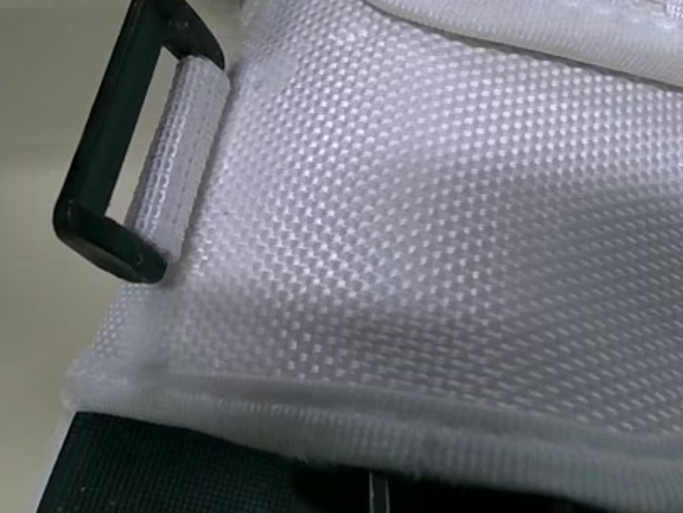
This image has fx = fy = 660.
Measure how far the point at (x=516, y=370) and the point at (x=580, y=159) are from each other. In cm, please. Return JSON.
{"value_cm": 2.4}
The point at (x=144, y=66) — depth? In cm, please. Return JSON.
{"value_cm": 6.9}
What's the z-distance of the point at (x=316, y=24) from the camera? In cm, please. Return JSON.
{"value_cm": 7.6}
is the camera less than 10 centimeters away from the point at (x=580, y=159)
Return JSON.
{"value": true}
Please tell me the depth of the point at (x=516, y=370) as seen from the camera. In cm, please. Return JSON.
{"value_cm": 6.4}
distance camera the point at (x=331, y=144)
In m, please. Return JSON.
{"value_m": 0.070}
